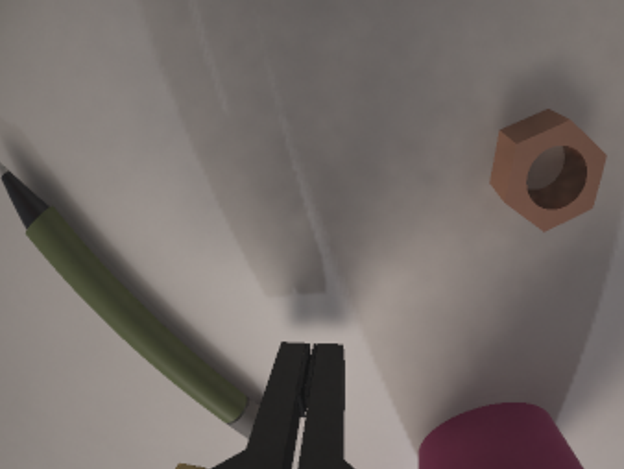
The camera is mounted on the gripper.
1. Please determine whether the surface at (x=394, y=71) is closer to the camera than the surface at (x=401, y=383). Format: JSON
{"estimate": true}
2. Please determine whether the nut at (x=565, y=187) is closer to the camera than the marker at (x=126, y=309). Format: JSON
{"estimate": true}
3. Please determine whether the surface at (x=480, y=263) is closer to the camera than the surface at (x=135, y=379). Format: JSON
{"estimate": true}
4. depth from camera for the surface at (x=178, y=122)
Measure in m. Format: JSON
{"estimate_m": 0.108}
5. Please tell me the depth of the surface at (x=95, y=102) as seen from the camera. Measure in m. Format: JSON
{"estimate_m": 0.108}
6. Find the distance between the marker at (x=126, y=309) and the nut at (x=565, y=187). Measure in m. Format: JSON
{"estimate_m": 0.133}
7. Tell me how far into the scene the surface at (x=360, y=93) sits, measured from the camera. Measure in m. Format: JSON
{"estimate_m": 0.100}
